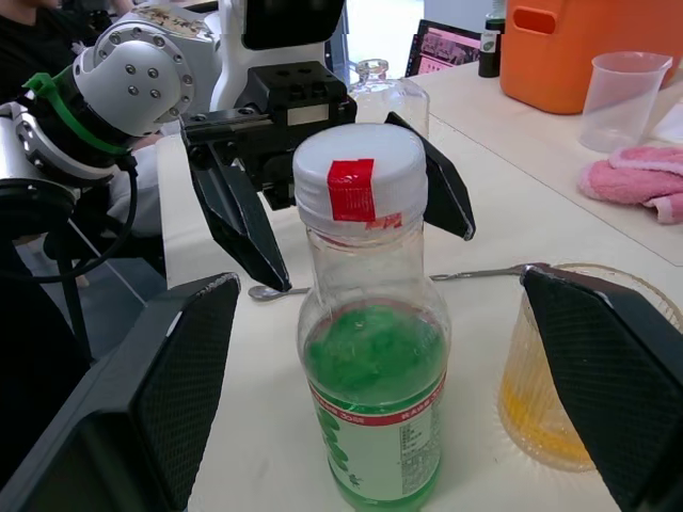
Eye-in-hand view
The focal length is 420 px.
the spot at <550, 206> camera distance (cm): 42.1
the spot at <278, 90> camera distance (cm): 16.7
nearest to cam (the spot at <622, 384>|the spot at <342, 373>): spot at <622, 384>
the spot at <534, 458> range from camera (cm): 23.2
the spot at <317, 309> depth value (cm): 14.8
